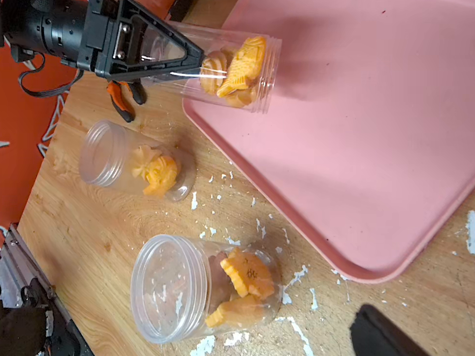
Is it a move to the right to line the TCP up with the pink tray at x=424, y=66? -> yes
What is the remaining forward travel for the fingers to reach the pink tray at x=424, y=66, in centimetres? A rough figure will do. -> 20
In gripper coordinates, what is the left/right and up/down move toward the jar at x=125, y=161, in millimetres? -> left: 73, down: 81
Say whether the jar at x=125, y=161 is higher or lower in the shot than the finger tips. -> higher
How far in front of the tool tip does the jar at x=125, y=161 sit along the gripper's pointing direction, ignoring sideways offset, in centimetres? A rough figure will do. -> 22
